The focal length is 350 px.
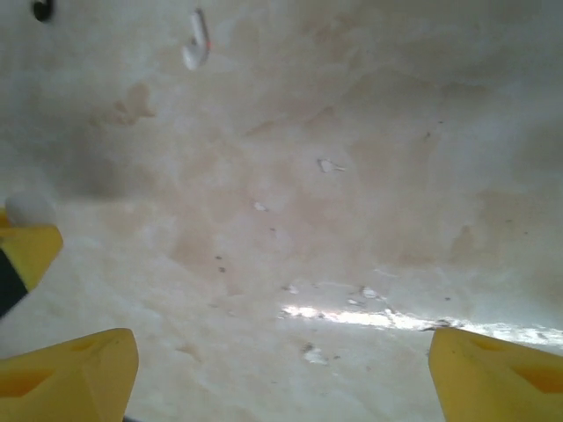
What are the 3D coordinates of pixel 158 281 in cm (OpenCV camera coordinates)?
(-9.8, 5.3, 27.5)

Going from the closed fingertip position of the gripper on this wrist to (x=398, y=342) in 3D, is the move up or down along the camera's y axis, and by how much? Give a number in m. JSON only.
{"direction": "down", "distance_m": 0.033}

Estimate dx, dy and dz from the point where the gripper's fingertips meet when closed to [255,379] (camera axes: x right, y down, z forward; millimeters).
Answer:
(-19, 80, 147)

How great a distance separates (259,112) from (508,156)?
0.129 m

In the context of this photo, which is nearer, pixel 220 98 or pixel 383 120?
pixel 383 120

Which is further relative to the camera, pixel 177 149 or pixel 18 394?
pixel 177 149

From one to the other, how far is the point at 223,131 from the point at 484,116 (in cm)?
14.4

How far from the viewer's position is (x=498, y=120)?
14.6 cm

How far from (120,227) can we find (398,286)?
0.226 metres

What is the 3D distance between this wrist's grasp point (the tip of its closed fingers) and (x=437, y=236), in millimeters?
107

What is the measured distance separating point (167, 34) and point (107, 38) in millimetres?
64

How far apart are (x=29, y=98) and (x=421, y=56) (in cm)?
35.0

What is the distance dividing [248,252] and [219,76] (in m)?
0.112

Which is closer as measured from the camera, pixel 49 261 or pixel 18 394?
pixel 18 394

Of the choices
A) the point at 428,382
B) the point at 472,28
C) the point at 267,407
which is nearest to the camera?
the point at 472,28

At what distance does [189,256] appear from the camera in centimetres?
25.2

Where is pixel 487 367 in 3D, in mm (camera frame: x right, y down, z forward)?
(42, 31, 69)

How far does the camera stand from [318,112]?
0.185 metres

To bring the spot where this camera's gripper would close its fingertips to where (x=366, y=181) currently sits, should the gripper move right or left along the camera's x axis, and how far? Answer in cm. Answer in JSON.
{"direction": "right", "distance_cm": 4.3}

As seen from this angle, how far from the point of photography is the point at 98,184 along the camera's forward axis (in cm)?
29.3

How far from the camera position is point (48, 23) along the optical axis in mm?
291

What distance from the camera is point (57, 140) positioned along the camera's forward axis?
313 millimetres

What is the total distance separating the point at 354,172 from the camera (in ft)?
0.593

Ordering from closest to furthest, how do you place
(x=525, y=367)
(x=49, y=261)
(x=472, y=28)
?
1. (x=525, y=367)
2. (x=472, y=28)
3. (x=49, y=261)

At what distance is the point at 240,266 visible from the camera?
0.755ft

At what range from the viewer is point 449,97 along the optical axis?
0.504 feet

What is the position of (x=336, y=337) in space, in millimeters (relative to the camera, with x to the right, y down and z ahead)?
(32, 72, 203)
